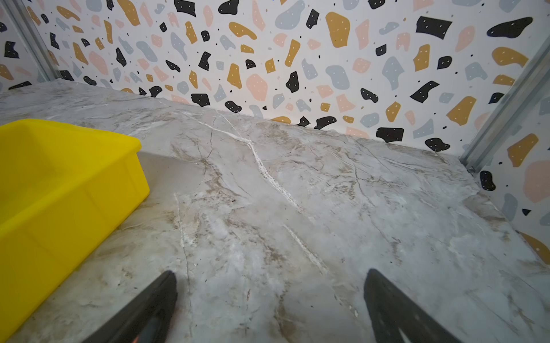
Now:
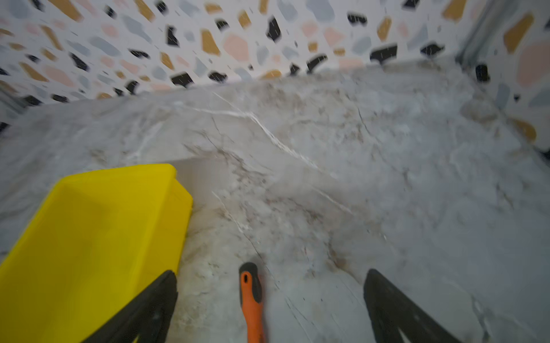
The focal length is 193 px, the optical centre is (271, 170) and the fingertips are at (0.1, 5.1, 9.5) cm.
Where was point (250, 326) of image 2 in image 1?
out of view
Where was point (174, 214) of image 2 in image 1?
[115, 192]
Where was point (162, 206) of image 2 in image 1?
[103, 170]
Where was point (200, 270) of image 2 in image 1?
[107, 274]
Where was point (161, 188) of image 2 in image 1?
[113, 156]
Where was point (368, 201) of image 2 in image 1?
[344, 260]
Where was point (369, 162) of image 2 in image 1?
[356, 220]
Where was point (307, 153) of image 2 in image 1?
[291, 189]
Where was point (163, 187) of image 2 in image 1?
[115, 155]
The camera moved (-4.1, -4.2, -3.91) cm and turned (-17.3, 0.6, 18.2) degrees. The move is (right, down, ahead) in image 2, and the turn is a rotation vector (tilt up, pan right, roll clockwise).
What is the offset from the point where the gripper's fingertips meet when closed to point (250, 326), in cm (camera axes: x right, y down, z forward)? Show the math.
Match in image 1: out of view, so can't triangulate
Estimated depth ≈ 19.8 cm
Right of the camera ≈ -2.1 cm
Down from the camera ≈ 15.0 cm
Offset = (right, down, depth) - fingertips = (-2.1, 15.0, 19.8) - (0.1, 5.1, 9.5) = (-2.2, 9.9, 10.3) cm
Between the fingers? no
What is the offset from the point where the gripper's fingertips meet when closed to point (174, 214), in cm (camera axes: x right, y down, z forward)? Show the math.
Match in image 1: (115, 192)
Lens distortion: small
Corrected for the turn = (115, 192) rotated by (17.3, -0.6, -18.2) degrees = (121, 182)
Shift in x = 121 - 174 = -53 px
Pixels from centre = 121 - 271 = -150 px
Depth = (focal length · move right - pixels from centre · move ahead) / shift = (193 · (-4.1) - (-150) · (-3.91)) / (-53) = (-791.3 - 586.5) / (-53) = -1377.8 / (-53) = 26.0 cm
Right of the camera ≈ -13.0 cm
Down from the camera ≈ 5.6 cm
Offset = (right, down, depth) - fingertips = (-13.0, 5.6, 26.0) - (0.1, 5.1, 9.5) = (-13.1, 0.5, 16.5) cm
Between the fingers? no
